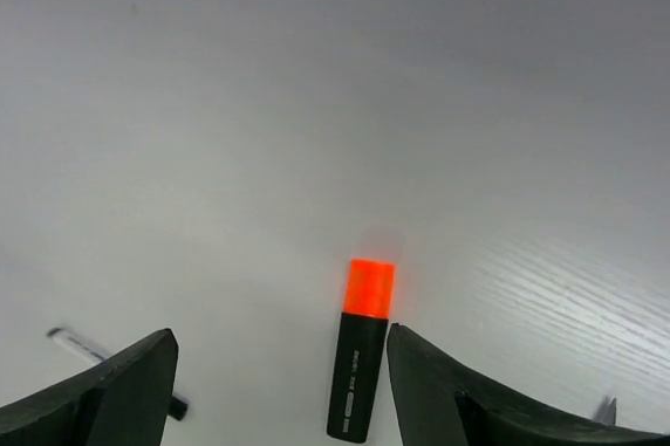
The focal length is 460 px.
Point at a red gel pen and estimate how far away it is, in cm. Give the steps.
Pixel: (363, 324)
Edge pixels: (346, 440), (373, 262)
Size in the image = √((373 − 346)² + (440 − 262)²) = 180 px
Actual size ≈ 10.4 cm
Depth = focal length × actual size / size in the image = 460 × 10.4 / 180 = 26.6 cm
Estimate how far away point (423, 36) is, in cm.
29.3
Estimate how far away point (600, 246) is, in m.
0.250
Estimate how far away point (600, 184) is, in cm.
25.4
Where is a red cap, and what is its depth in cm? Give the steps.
Pixel: (371, 278)
Edge pixels: (365, 314), (374, 261)
Size in the image = √((374 − 365)² + (314 − 261)²) = 54 px
Actual size ≈ 3.2 cm
Depth = focal length × actual size / size in the image = 460 × 3.2 / 54 = 27.3 cm
